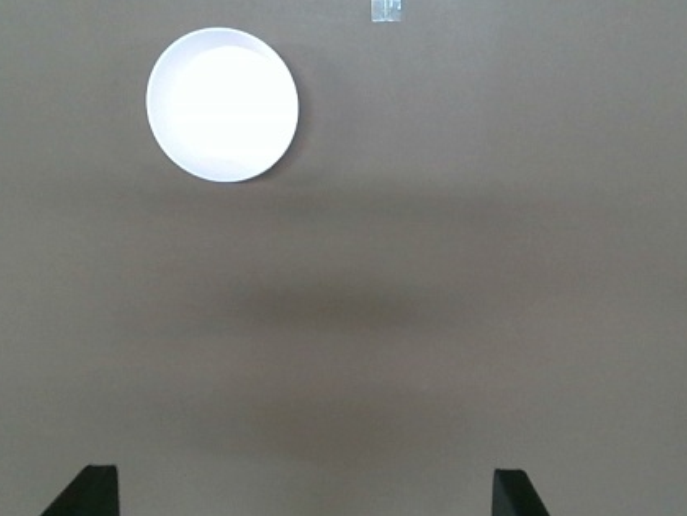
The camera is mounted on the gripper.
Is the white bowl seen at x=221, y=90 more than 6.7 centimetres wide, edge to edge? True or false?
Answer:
True.
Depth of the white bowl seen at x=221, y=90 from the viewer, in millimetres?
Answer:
Around 536 millimetres.
